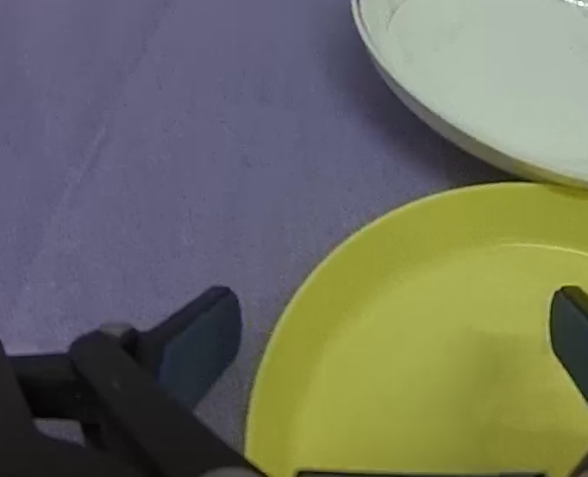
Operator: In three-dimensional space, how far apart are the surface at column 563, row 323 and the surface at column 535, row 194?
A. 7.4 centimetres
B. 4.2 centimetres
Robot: A. 7.4 centimetres
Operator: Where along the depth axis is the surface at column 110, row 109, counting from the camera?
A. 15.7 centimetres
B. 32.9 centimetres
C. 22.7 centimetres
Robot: C. 22.7 centimetres
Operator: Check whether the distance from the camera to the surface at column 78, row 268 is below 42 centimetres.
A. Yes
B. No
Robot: A. Yes
